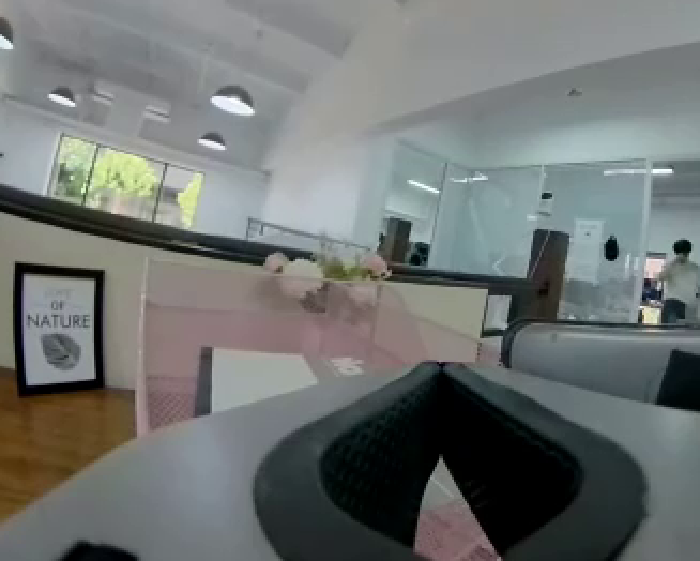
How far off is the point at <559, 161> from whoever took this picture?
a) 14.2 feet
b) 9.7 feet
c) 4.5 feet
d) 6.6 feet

b)

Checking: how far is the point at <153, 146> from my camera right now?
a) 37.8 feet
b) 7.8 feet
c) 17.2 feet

c)

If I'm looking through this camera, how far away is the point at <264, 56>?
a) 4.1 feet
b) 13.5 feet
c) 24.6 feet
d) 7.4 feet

b)

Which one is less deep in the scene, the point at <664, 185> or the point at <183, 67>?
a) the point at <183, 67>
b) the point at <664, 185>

b)

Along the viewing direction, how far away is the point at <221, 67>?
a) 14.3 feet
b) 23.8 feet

a)

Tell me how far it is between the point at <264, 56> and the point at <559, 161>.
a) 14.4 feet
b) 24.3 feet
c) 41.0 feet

a)

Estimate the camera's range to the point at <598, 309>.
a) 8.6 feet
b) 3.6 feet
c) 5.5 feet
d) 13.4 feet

a)

